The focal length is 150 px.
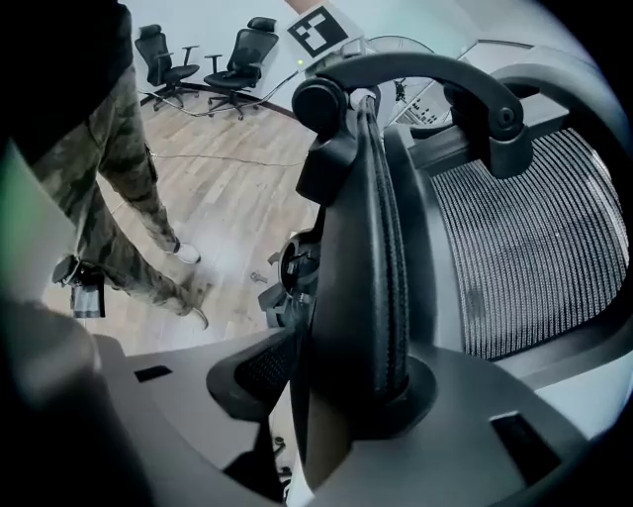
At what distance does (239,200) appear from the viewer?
3.434 feet

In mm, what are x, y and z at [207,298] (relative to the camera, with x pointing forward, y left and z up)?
(784, 687, -278)

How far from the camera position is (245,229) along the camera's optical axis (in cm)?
101.1

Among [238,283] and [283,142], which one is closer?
[238,283]

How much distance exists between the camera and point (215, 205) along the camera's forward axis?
37.46 inches

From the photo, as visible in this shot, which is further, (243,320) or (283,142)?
(283,142)

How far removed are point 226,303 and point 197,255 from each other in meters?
0.353

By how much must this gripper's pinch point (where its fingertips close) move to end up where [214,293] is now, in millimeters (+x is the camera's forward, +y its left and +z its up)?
(705, 643, -196)

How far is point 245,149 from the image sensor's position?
119.8 centimetres

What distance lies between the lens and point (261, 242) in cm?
103.6

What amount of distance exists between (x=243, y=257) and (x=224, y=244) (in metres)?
0.168

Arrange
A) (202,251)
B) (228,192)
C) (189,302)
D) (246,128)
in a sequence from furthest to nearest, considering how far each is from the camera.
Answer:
(246,128), (228,192), (202,251), (189,302)

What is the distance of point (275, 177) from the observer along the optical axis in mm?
1244

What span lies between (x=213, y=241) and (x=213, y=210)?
24.0 cm

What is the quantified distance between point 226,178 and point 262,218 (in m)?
0.478

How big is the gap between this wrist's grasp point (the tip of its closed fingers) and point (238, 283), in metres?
0.951

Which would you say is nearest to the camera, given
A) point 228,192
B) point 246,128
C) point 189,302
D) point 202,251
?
point 189,302

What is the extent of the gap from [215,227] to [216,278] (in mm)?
359

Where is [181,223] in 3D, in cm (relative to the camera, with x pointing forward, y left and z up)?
(81.0, 94.1, 21.0)

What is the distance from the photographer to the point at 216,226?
921mm

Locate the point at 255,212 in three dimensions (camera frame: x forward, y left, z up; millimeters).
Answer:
(1077, 478, 317)

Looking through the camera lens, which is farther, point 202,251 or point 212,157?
point 212,157

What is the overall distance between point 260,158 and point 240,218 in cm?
68.1

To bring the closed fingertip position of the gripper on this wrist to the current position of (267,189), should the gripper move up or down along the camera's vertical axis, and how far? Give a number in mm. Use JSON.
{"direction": "up", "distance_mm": 596}

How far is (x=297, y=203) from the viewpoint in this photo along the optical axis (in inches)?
49.69

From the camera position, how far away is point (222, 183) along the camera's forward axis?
1.014 metres
